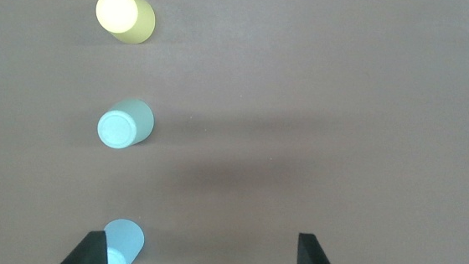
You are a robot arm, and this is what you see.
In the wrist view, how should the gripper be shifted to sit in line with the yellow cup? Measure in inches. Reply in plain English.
For the TCP to aim directly at the yellow cup, the required in-plane correction is 4.9 inches to the left and 6.8 inches up.
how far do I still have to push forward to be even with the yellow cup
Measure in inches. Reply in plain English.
Looking down the gripper's axis, the fingertips are behind the yellow cup by 11.7 inches.
